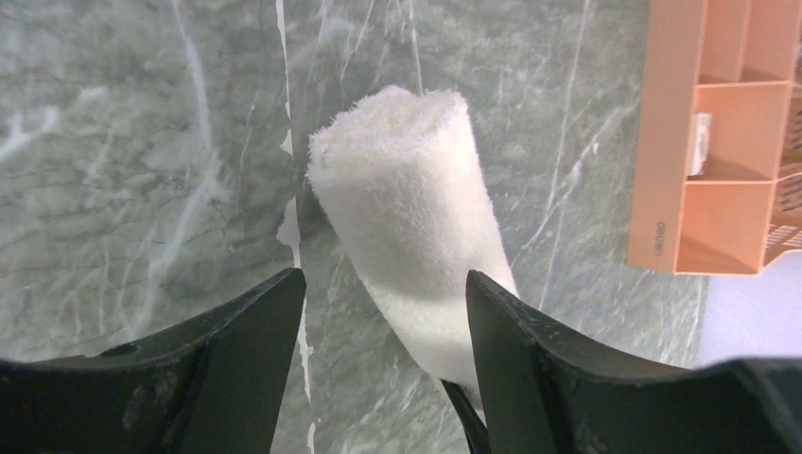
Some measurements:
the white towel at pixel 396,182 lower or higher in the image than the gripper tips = higher
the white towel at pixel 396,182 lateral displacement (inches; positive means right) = 0.2
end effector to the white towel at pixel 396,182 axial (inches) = 0.9
